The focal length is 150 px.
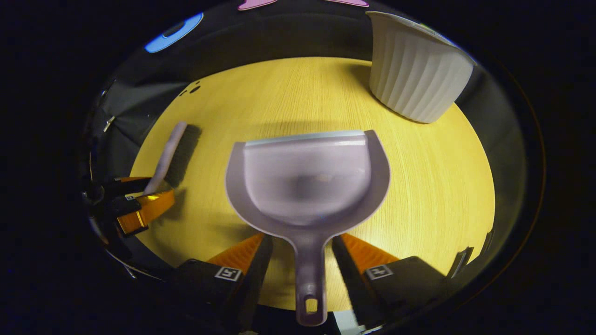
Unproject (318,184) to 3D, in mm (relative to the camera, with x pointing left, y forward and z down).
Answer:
(-24, 181, 19)

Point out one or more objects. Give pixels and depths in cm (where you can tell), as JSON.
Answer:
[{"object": "garbage bin", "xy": [415, 79]}, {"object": "dustpan", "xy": [307, 185], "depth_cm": 18.2}]

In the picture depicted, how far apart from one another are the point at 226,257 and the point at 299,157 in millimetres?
151

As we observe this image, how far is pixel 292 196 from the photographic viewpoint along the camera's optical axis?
0.181 meters

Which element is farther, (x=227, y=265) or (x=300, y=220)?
(x=300, y=220)

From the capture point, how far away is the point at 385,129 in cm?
21.2

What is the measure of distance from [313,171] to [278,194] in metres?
0.055

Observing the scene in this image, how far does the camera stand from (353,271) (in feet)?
0.232

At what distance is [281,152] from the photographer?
0.192m

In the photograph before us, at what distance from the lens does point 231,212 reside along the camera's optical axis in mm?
194

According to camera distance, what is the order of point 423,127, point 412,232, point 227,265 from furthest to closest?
point 423,127, point 412,232, point 227,265

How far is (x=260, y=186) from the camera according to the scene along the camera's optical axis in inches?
7.39

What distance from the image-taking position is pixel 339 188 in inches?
6.93

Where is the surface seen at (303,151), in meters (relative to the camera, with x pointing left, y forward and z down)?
(-0.006, 0.189, -0.029)

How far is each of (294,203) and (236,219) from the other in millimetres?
91

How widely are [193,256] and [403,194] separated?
35.9 cm

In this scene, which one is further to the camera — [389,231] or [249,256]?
[389,231]

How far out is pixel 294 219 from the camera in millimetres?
168
